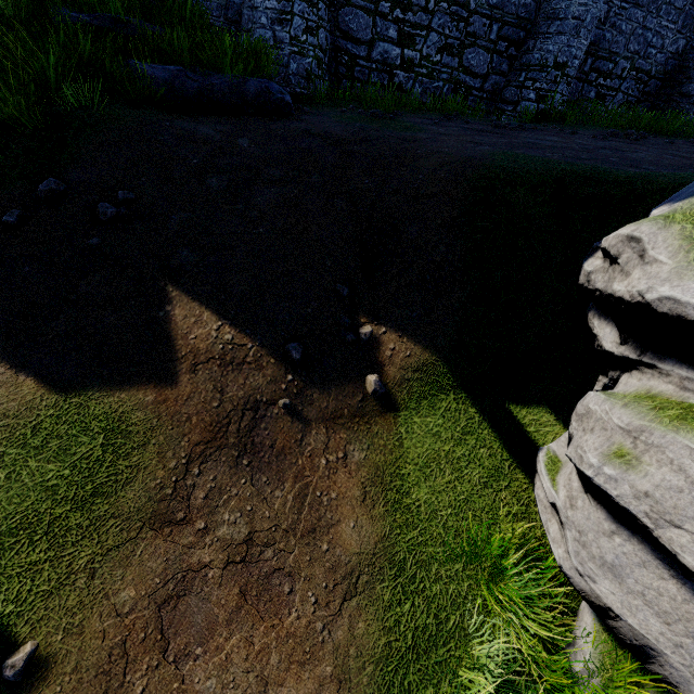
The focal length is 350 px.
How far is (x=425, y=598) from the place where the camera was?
4.27m

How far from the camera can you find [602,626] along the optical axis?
3777 millimetres

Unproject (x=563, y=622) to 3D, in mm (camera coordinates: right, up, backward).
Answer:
(2591, -3306, -4156)

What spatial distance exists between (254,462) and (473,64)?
16.6 m

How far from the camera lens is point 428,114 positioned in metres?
11.1

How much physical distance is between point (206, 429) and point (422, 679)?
3.73 m

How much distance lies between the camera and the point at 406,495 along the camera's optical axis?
4887mm

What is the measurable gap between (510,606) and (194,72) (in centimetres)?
1086

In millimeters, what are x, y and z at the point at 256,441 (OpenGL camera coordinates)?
(-1191, -1248, -4562)

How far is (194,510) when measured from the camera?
4000mm

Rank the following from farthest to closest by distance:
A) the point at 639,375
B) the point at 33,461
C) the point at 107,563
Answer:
the point at 33,461 → the point at 107,563 → the point at 639,375

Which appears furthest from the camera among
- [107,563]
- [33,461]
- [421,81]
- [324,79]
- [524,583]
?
[421,81]

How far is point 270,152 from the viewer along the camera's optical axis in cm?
689

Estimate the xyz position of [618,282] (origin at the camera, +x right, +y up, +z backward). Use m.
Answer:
(2.61, 0.62, -3.34)

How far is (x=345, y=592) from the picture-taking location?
4039 millimetres

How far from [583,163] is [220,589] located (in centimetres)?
880

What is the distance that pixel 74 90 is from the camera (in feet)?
19.0

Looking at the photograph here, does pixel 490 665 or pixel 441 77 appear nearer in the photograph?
pixel 490 665

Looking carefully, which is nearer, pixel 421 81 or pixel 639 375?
pixel 639 375

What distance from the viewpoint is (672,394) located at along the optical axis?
2.91m

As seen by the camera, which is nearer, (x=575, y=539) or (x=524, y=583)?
(x=575, y=539)

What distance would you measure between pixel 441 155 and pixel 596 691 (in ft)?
26.1

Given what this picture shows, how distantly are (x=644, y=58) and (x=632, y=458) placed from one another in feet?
69.9
